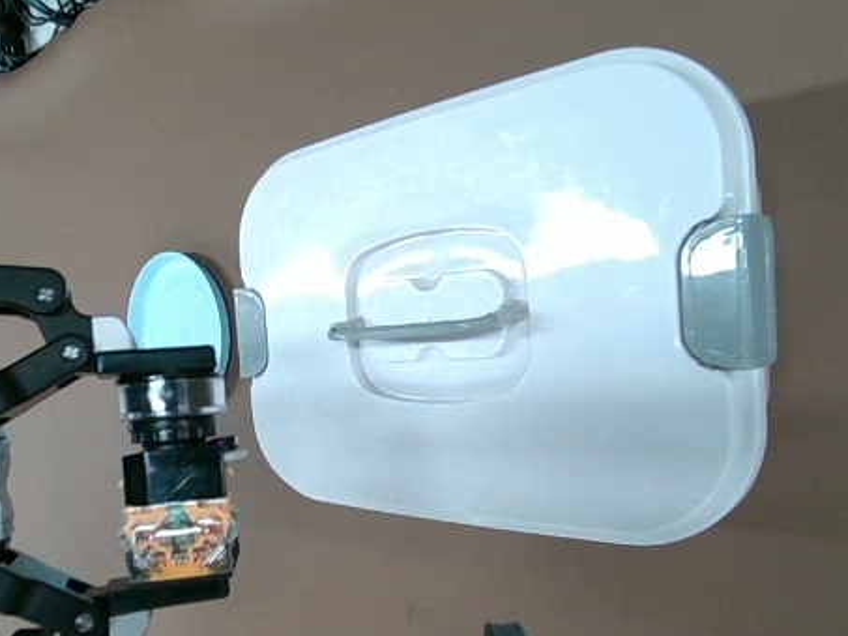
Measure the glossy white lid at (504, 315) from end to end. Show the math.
Physical size ≈ 23.5 cm
Endpoints: (489, 89), (520, 529)
Size in pixels = √((520 - 489)² + (529 - 89)²) = 441 px
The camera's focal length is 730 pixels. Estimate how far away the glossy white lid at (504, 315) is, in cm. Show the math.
Distance = focal length × physical size / size in pixels = 730 × 23.5 / 441 = 38.9 cm
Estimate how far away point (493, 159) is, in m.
0.380
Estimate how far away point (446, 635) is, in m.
0.616
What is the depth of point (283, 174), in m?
0.490
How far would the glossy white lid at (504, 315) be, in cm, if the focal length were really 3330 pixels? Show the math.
Distance = focal length × physical size / size in pixels = 3330 × 23.5 / 441 = 177.4 cm
